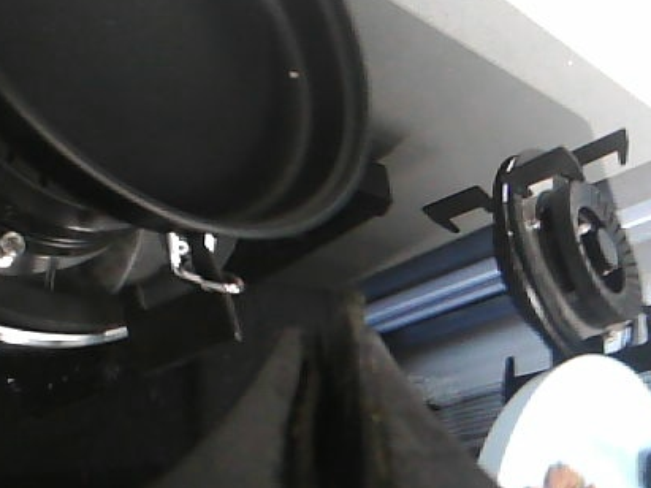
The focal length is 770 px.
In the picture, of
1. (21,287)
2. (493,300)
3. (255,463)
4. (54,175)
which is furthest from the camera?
(493,300)

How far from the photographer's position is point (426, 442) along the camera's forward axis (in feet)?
0.280

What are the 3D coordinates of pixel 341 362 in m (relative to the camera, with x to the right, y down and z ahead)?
(0.002, 0.016, 0.108)

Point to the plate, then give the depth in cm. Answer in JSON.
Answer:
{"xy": [604, 420], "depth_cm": 38.0}

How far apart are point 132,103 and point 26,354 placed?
8.8 centimetres

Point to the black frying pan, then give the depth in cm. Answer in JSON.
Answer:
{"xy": [111, 40], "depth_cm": 24.2}

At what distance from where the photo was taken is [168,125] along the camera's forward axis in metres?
0.246

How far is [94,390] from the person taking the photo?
269 mm

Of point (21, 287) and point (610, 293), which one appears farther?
point (610, 293)

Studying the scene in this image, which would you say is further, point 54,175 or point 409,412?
point 54,175

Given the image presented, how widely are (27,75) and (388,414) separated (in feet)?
0.535

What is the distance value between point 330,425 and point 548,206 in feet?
1.549

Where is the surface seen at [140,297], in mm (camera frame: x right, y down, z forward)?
(-65, 19, 275)

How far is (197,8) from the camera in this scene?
0.285 m

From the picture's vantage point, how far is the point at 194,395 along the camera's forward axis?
0.981 feet

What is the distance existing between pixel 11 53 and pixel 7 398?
106 millimetres

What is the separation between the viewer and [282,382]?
0.100 m

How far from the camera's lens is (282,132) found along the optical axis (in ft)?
0.924

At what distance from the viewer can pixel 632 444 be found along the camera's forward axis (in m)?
0.397
